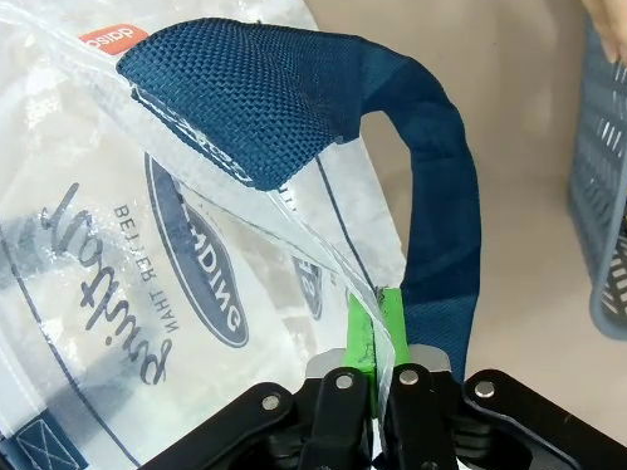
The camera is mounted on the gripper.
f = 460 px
- farther from viewpoint the spot at (x=501, y=15) vs the spot at (x=402, y=434): the spot at (x=501, y=15)
- the spot at (x=582, y=265) distance from the spot at (x=501, y=15): 18.5 centimeters
- deeper of the spot at (x=267, y=81) and the spot at (x=529, y=241): the spot at (x=529, y=241)
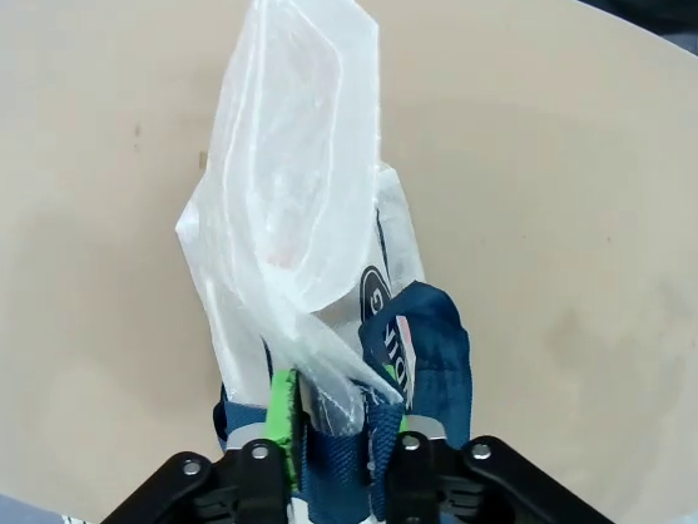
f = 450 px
- farther from viewpoint the spot at (x=285, y=265) vs the spot at (x=592, y=399): the spot at (x=592, y=399)
- the spot at (x=496, y=134) distance from the spot at (x=285, y=265): 27.2 centimeters
- deeper of the spot at (x=677, y=248) and the spot at (x=316, y=290): the spot at (x=677, y=248)
